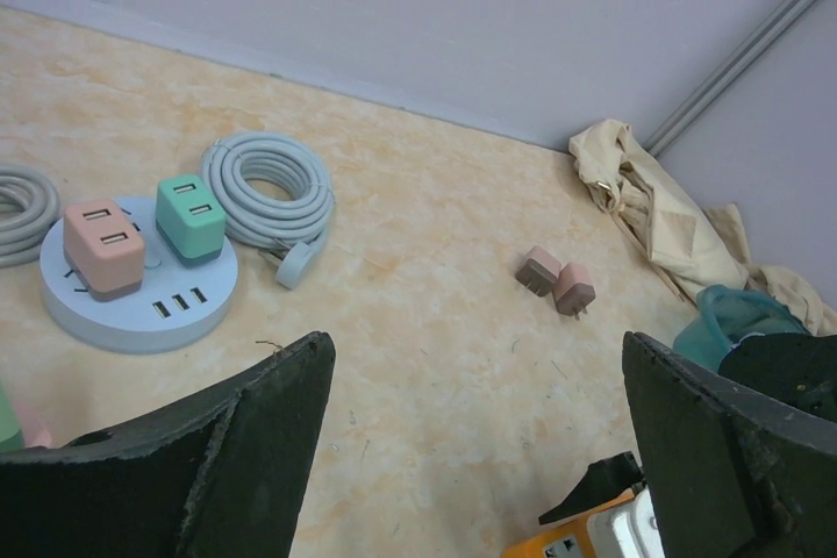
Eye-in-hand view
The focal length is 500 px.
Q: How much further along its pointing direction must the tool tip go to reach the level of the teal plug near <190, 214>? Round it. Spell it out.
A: Fourteen centimetres
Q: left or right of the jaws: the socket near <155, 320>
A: Left
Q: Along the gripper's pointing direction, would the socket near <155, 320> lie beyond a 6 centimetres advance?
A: Yes
